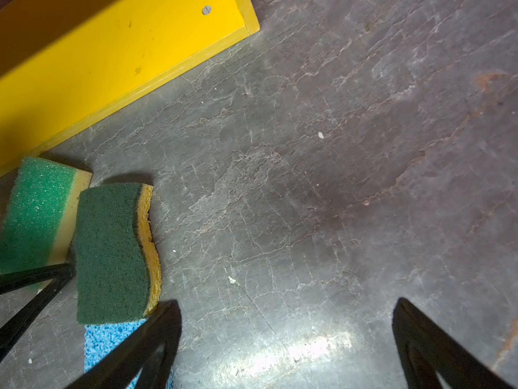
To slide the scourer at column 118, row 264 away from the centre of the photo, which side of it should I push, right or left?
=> right
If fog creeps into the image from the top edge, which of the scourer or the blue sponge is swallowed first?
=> the scourer
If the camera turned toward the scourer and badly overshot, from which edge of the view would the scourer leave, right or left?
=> right
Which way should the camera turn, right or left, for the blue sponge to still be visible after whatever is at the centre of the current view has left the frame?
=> left
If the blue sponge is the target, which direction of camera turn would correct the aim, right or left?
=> left
